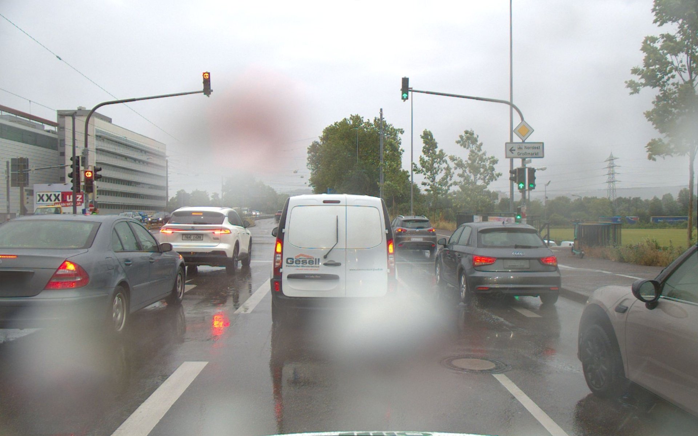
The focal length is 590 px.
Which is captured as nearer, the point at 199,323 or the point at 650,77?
the point at 199,323

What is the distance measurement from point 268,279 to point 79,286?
2319 mm

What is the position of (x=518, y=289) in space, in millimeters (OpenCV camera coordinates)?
(2715, 1188, 9693)

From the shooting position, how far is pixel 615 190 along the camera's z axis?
2239cm

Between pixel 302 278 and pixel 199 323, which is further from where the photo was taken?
pixel 199 323

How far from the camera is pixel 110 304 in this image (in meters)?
6.44

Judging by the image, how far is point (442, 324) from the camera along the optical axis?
7.75 metres

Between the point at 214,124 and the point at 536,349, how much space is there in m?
8.87

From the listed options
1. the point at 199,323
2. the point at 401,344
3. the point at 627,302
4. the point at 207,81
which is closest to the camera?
the point at 627,302

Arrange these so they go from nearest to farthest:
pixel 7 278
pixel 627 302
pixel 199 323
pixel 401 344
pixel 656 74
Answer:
pixel 627 302 → pixel 7 278 → pixel 401 344 → pixel 199 323 → pixel 656 74

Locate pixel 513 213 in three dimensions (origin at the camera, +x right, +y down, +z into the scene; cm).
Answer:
(799, -6, 2950)

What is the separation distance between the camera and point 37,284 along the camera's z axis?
5913 mm

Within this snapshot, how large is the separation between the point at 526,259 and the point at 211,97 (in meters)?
16.2

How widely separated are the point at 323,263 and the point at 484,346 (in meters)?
3.55

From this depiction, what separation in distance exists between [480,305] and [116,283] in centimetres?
574

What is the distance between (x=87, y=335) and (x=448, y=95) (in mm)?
19242

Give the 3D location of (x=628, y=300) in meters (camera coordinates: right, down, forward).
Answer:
(2.22, 0.67, 4.77)

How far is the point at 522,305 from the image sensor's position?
31.9ft

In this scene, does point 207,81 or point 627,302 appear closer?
point 627,302

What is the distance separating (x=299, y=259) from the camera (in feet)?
24.9

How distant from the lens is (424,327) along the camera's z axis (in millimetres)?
7797

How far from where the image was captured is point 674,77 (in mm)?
16728

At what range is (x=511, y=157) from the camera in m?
23.1
